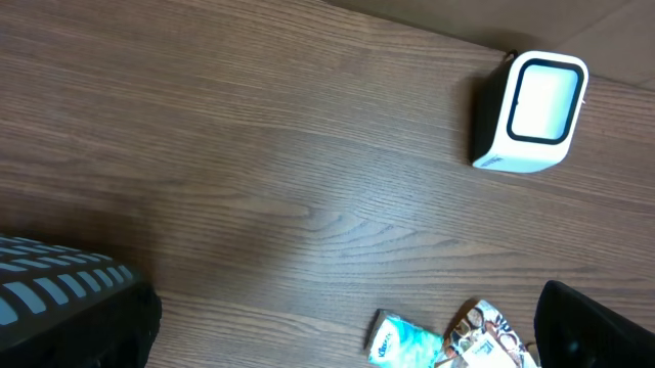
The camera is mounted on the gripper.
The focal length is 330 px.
fingertip-to-teal packet distance (centimeters) ... 31
